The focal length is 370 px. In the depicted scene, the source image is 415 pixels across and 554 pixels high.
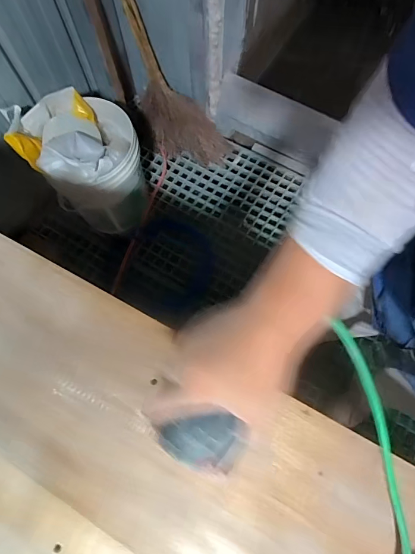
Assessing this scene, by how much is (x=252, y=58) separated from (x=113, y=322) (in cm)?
150.2

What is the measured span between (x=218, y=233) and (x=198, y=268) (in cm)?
15.8

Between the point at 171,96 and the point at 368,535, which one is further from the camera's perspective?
the point at 171,96

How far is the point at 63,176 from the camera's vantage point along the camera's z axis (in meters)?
1.023

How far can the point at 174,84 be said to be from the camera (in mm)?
1349

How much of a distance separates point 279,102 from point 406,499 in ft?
3.944

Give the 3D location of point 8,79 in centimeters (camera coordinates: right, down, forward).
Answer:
(-59.6, -59.1, 108.3)

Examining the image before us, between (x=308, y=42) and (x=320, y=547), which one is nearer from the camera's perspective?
(x=320, y=547)

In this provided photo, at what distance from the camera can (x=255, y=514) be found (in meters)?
0.390

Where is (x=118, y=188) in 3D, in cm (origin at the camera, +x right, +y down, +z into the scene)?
(-26.4, -26.2, 107.0)

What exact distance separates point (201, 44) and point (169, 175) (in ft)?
1.590

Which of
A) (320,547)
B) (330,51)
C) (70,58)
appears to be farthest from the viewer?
(330,51)

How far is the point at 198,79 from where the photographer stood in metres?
1.283

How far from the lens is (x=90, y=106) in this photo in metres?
1.138

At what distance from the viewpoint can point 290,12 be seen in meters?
1.403

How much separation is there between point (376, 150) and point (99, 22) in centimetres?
132.3

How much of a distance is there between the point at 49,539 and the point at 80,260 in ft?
3.481

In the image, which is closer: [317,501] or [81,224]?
[317,501]

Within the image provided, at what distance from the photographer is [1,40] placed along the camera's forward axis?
101.6cm

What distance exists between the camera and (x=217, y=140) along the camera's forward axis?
57.87 inches

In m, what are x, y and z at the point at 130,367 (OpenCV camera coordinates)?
(-0.092, 0.107, 0.437)

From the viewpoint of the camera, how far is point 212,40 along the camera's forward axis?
1.119m

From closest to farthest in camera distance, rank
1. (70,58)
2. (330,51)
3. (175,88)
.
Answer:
1. (70,58)
2. (175,88)
3. (330,51)
